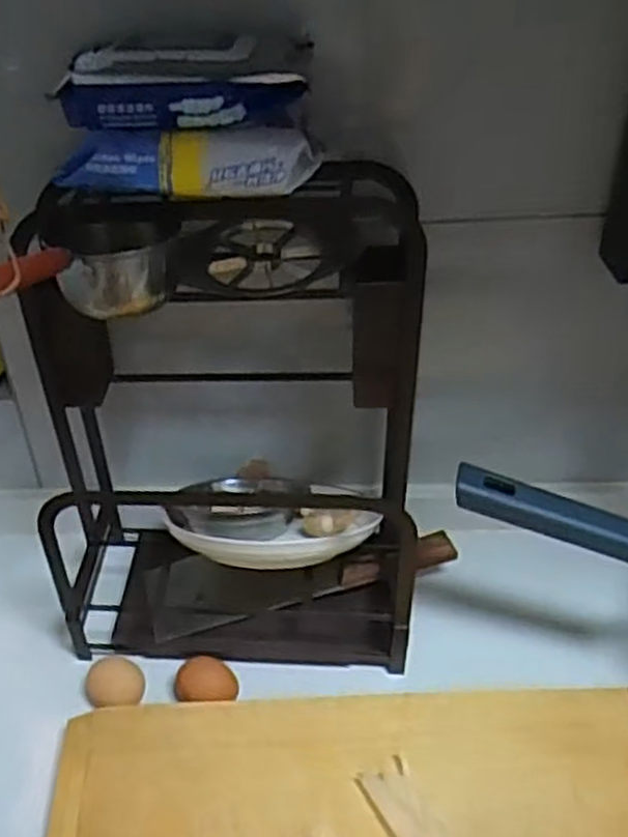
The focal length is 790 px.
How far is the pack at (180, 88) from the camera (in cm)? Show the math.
Opposite edges: (49, 96), (308, 88)
True span ~ 17.4 cm
Span in the image = sqrt((308 - 49)**2 + (96 - 88)**2) = 259 px
Distance from the camera = focal length * true span / span in the image = 790 * 17.4 / 259 = 53.1 cm
